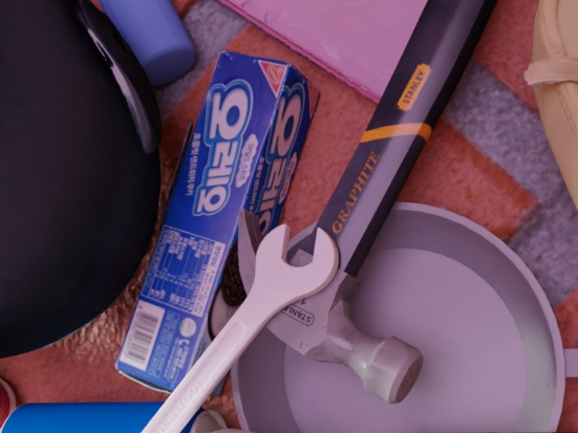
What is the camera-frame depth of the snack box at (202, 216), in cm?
64.1
